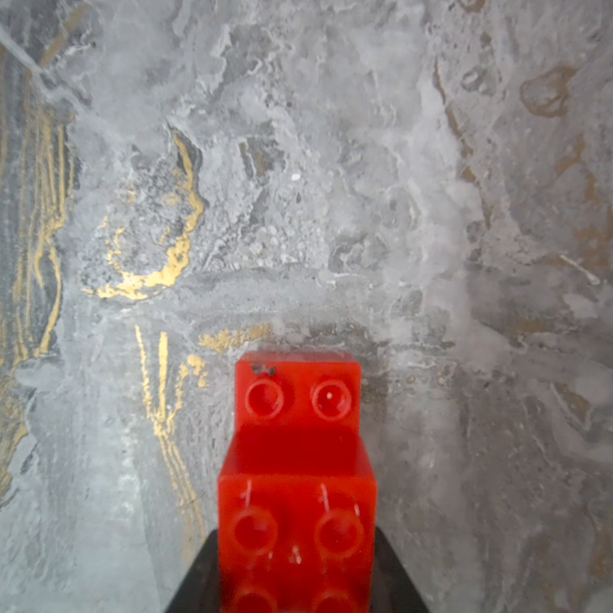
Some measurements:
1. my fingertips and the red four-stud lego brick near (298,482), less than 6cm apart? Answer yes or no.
yes
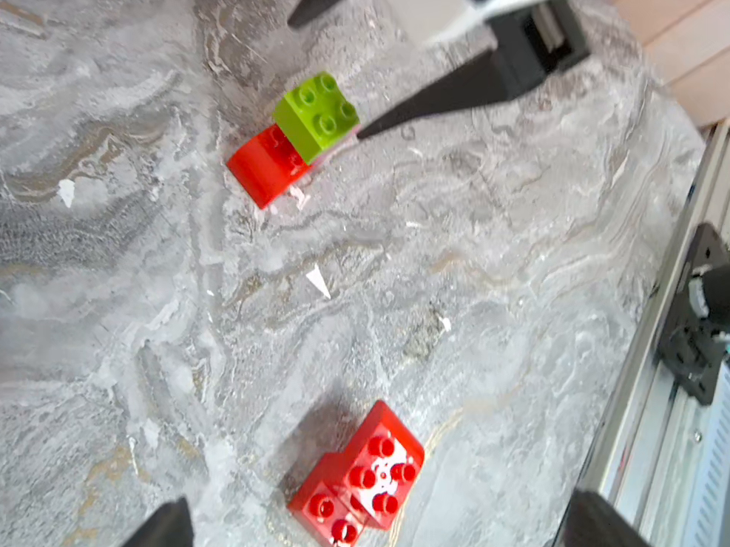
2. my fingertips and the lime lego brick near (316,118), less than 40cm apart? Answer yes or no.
yes
